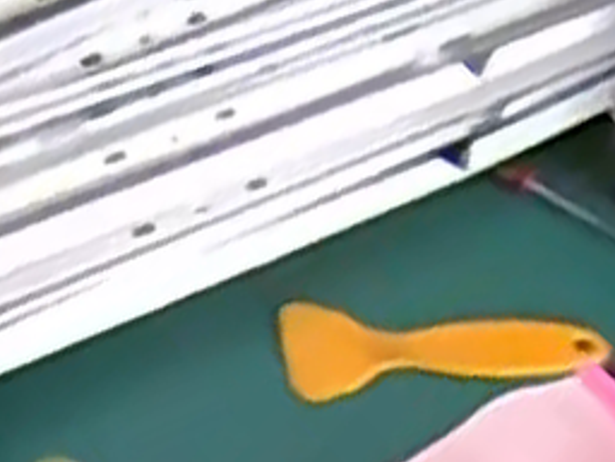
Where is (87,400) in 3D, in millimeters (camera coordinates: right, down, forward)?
(-85, 65, 643)

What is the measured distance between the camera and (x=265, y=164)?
644mm

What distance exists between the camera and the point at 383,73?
710mm

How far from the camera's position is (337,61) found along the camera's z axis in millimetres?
699

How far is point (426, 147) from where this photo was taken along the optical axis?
695mm

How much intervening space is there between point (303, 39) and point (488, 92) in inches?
3.24

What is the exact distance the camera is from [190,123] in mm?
653

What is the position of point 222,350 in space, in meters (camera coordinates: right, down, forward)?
(-0.034, 0.048, 0.670)

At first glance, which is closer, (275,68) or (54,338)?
(54,338)

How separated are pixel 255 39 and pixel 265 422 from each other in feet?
0.526

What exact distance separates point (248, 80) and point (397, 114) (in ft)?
0.204

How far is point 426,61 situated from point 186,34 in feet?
0.360

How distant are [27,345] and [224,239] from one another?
92mm

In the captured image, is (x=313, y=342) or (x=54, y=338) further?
(x=313, y=342)

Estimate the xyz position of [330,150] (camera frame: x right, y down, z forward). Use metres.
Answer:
(0.009, -0.032, 0.663)

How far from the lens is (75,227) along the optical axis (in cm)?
60.4

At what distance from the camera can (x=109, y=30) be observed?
0.657 m

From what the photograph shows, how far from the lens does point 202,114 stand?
659mm

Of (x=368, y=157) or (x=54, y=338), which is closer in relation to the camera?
(x=54, y=338)

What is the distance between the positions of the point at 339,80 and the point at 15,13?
13.7 centimetres

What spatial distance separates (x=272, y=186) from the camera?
0.647 meters
